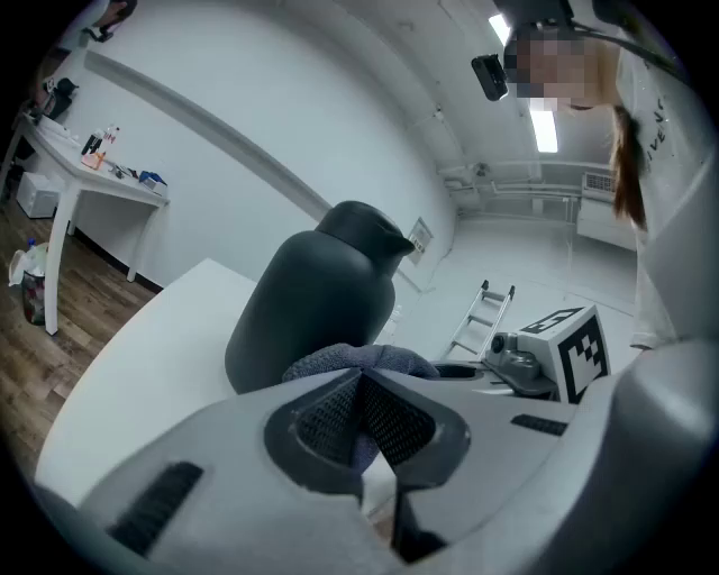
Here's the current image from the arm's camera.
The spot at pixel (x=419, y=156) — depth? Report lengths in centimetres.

About 184.0cm from the camera.

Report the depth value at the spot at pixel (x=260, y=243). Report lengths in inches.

It's about 53.2in away.

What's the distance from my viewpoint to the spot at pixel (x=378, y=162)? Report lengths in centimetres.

About 158.7cm.

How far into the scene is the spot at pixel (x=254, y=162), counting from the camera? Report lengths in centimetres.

The camera is 110.7cm from the spot at pixel (x=254, y=162).

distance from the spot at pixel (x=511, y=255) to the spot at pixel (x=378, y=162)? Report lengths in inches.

Best guess: 83.6in.

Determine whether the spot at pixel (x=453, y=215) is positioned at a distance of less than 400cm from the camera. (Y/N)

Y

